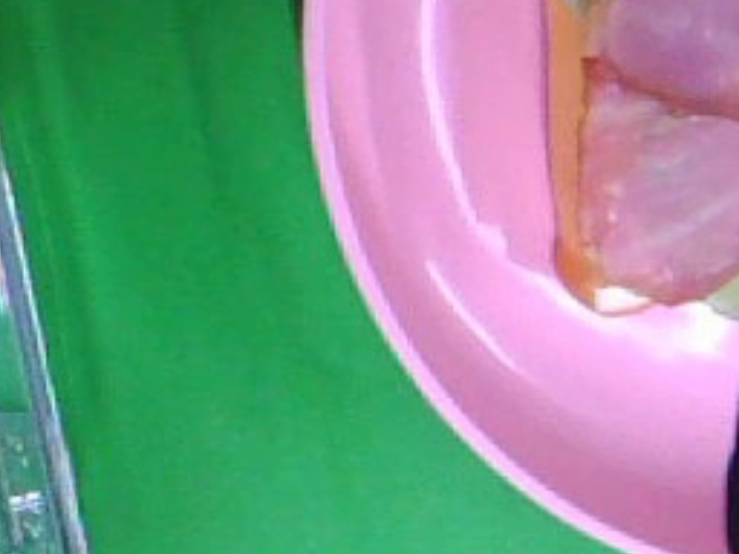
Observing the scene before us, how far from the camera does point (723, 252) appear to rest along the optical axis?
271 mm

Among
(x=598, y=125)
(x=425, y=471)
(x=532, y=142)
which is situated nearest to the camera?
(x=598, y=125)

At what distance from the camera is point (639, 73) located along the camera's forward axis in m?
0.257

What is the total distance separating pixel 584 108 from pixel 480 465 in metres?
0.087

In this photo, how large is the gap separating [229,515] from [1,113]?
96 mm

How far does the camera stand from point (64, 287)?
0.279 meters

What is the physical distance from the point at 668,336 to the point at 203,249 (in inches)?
3.67

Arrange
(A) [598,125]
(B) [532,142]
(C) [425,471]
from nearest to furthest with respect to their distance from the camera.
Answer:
(A) [598,125]
(B) [532,142]
(C) [425,471]

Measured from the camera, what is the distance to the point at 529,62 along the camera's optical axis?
27.9cm

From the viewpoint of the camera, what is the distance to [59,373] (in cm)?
28.4

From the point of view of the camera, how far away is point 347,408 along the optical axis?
300 mm

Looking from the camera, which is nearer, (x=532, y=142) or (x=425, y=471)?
(x=532, y=142)

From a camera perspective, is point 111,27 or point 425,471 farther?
point 425,471

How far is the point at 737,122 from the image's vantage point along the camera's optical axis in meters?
0.263

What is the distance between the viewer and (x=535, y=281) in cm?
29.2

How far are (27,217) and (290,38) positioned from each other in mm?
62

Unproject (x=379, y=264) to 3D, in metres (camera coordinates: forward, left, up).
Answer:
(0.259, -0.002, 0.002)

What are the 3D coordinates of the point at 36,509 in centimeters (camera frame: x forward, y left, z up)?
(29.1, 6.7, -4.7)

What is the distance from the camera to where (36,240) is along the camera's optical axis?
0.902 ft

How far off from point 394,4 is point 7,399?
0.357 ft

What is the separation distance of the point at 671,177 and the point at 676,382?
2.14 inches

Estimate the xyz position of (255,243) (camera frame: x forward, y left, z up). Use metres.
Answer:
(0.285, 0.022, 0.006)
